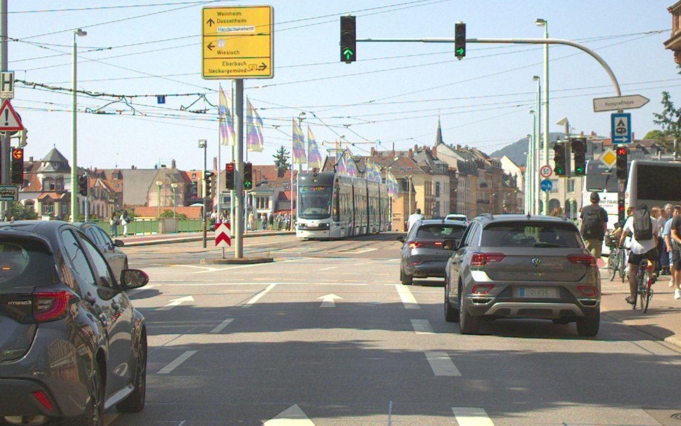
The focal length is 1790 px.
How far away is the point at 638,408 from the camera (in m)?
14.2

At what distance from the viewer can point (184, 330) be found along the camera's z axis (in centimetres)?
2316

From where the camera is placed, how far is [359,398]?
14.6 meters

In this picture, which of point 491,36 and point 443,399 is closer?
point 443,399

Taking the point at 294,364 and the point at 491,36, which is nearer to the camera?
the point at 294,364

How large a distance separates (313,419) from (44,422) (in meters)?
3.17

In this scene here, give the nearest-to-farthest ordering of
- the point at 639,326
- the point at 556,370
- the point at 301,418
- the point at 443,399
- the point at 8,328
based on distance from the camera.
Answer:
the point at 8,328 → the point at 301,418 → the point at 443,399 → the point at 556,370 → the point at 639,326

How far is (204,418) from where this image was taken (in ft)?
43.2

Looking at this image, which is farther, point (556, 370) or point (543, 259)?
point (543, 259)

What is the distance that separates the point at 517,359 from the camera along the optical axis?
18917 millimetres

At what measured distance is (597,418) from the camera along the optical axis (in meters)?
13.5

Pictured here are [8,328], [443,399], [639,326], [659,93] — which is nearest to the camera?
[8,328]

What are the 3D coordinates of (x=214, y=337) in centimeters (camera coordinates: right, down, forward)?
(-153, 150, 2173)

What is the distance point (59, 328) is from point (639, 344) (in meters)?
12.3

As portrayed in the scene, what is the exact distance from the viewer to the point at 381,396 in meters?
14.8

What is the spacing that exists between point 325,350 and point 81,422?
9.81 meters

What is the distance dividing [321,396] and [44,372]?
4.89 metres

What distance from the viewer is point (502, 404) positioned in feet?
46.9

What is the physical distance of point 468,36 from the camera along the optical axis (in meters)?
44.1

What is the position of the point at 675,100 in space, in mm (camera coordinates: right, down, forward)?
(9034, -3008, 48324)

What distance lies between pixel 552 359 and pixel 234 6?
39.4m

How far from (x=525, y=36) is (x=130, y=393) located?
32808mm

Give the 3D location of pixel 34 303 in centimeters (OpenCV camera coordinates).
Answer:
(-178, 52, 1037)
